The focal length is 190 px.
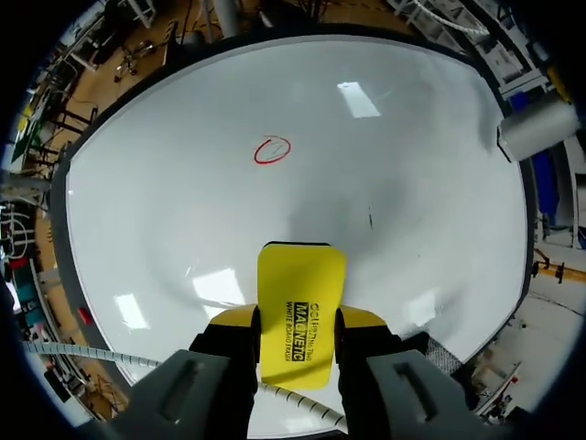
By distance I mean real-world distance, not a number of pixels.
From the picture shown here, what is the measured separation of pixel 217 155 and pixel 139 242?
130mm

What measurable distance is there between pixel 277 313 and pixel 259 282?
0.018m

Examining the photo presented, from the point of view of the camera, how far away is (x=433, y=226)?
0.174 metres

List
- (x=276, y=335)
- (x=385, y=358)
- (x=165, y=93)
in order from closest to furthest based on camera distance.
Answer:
(x=385, y=358) < (x=276, y=335) < (x=165, y=93)

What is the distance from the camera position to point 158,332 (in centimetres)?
16.4

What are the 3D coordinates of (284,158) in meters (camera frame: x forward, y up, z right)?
(0.163, 0.058, -0.012)

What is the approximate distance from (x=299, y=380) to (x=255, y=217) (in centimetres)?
13.2

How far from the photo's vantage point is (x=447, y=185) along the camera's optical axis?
173 millimetres

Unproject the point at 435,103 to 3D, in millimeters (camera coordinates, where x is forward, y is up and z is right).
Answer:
(169, 161, 182)

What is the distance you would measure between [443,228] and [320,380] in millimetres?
197

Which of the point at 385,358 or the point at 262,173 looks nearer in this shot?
the point at 385,358

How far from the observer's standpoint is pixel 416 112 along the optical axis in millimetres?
168

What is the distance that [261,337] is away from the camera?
0.298 ft

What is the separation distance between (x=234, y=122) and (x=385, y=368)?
0.672 feet

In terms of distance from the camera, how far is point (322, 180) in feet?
0.544

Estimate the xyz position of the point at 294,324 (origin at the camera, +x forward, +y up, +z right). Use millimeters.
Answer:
(91, -52, -2)

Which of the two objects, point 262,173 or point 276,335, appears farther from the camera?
point 262,173

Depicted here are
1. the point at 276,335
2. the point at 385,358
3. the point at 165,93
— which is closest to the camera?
the point at 385,358

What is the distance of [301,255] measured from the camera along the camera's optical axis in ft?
0.320

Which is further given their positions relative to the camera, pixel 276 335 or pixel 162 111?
pixel 162 111

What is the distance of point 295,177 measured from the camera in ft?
0.540

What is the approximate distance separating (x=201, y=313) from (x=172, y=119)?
0.209 m

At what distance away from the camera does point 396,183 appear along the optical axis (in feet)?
0.556
